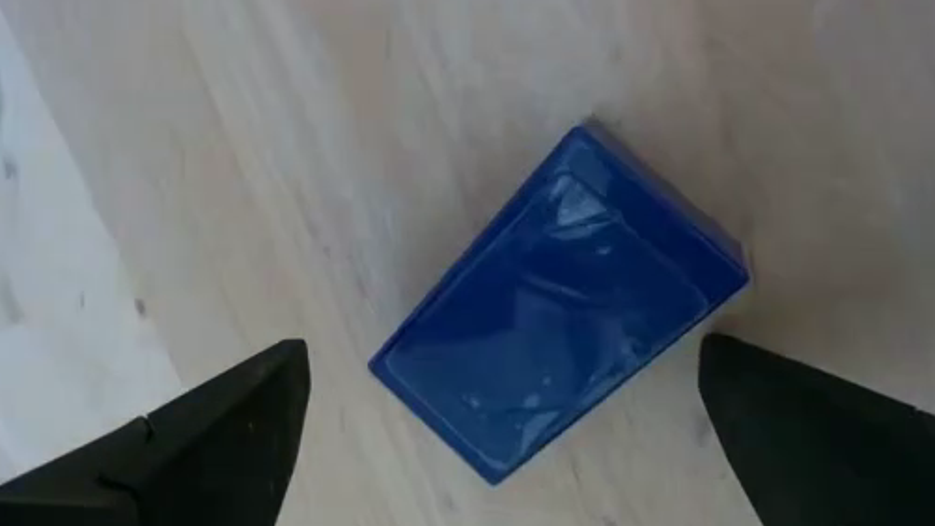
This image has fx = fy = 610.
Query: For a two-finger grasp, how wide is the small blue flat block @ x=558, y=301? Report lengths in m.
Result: 0.031 m
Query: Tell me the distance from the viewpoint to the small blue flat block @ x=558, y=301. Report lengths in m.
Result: 0.089 m
